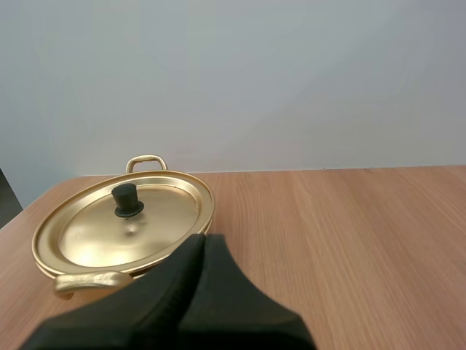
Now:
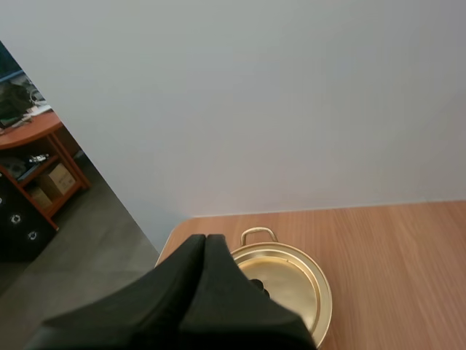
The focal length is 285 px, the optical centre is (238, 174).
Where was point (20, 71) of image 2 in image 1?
out of view
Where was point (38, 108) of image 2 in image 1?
out of view
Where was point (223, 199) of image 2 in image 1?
[120, 151]
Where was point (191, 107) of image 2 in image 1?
[94, 24]
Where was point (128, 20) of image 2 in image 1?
out of view
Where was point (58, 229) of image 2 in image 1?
out of view
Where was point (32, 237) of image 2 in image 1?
out of view
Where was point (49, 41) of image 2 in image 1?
out of view
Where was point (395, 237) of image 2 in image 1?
[292, 192]
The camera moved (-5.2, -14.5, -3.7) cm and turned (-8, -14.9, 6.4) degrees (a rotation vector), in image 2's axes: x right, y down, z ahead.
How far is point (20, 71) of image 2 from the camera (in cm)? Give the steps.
In image 1: out of view, so can't triangulate
Depth ≈ 243.6 cm
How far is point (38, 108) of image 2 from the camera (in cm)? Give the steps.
In image 1: out of view, so can't triangulate
Depth ≈ 205.0 cm
